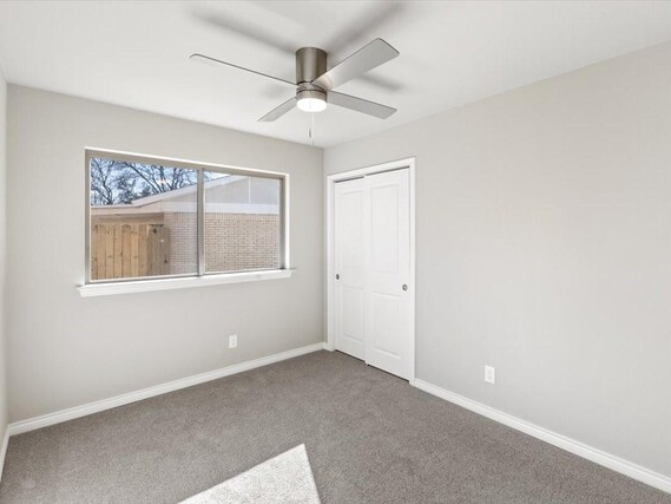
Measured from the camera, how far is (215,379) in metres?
3.46

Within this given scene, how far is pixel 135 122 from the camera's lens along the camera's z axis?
299 centimetres

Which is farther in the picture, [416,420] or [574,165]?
[416,420]

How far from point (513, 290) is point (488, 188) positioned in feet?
2.56

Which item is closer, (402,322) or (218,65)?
(218,65)

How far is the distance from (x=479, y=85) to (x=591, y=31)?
74 cm

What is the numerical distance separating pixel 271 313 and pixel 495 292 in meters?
2.28

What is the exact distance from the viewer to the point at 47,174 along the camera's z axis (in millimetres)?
2659

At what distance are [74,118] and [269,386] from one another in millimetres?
2627

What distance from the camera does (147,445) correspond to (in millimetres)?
2408

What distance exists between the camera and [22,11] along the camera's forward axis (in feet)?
5.70

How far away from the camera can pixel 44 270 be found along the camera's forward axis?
8.73 ft

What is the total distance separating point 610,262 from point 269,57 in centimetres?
233

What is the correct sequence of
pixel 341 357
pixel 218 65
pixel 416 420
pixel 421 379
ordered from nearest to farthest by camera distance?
pixel 218 65, pixel 416 420, pixel 421 379, pixel 341 357

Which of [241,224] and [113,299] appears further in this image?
[241,224]

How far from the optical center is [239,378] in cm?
348

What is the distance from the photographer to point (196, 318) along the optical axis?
3375 mm

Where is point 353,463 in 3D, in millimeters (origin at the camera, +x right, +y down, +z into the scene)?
(111, 1287, 2182)

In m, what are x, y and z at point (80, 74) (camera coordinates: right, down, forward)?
(-1.63, -1.13, 2.38)

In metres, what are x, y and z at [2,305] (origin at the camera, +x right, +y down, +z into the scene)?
(-2.08, 0.33, 2.35)

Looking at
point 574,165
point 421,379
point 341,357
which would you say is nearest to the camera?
point 574,165

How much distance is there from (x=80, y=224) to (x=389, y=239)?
2.54m

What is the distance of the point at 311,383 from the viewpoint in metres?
3.34
